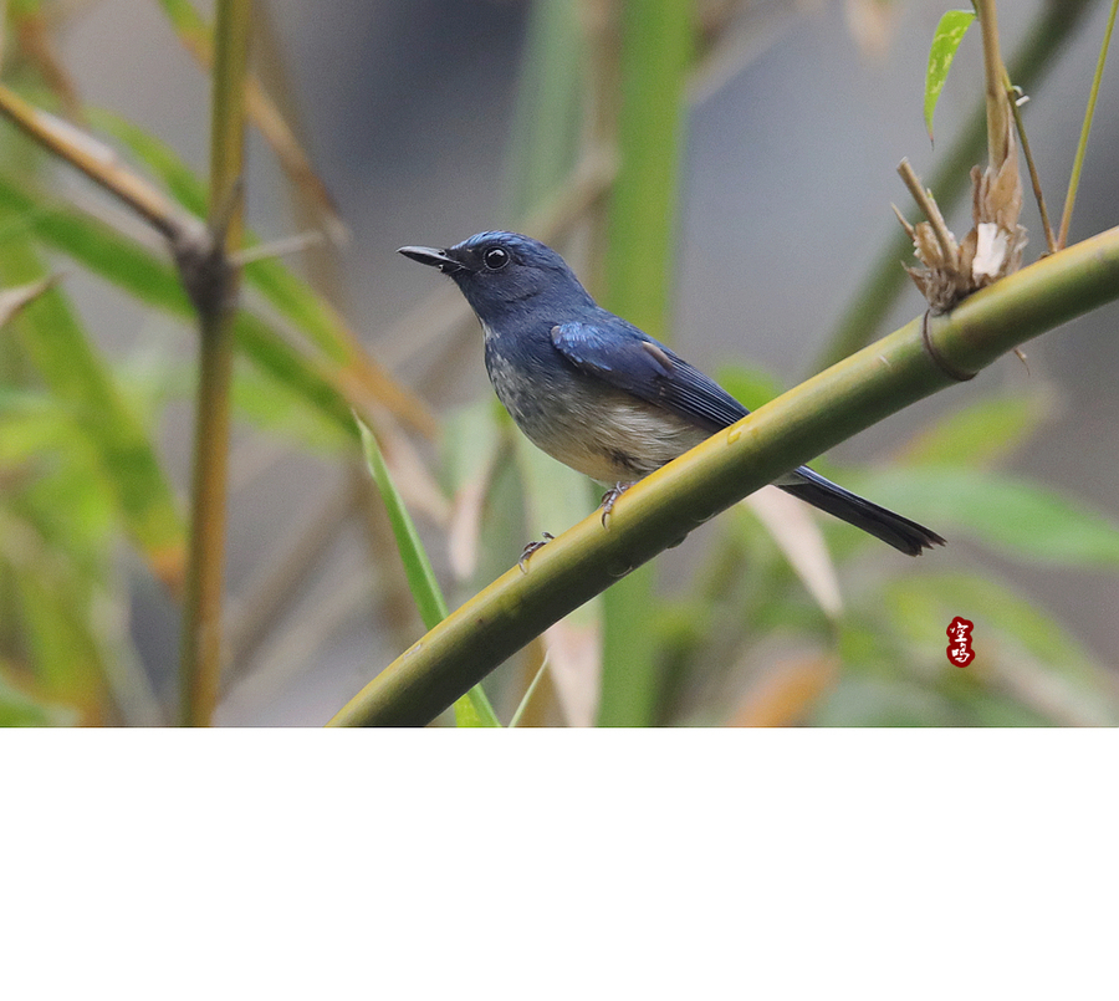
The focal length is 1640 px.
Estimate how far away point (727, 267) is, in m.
0.489
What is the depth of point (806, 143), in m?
0.480
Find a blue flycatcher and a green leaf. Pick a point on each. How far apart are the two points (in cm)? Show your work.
Blue flycatcher: pixel (608, 381), depth: about 38.9 cm
Green leaf: pixel (420, 576), depth: about 33.3 cm
Gap across the image: about 5.9 cm
Depth gap = 38.9 - 33.3 = 5.6 cm
Distance = sqrt(gap across the image^2 + depth gap^2) = sqrt(5.9^2 + 5.6^2) = 8.1 cm
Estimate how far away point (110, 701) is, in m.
0.523
